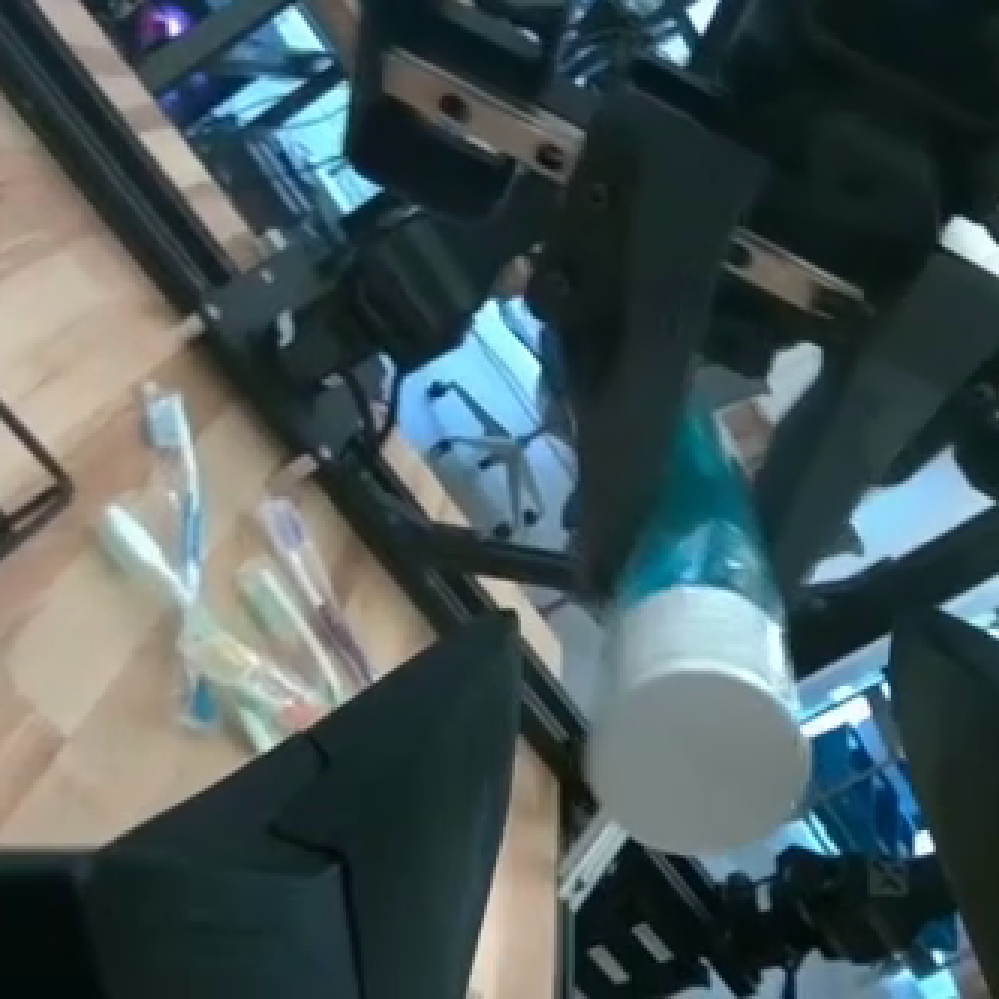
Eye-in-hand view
Q1. Grasp planning: width of the white cap seen at (699, 753)? Reply in plain English.
A1. It measures about 2.0 centimeters.

Q2. So how long's the white cap seen at (699, 753)? Reply in plain English.
A2. It's about 2.8 centimeters long.

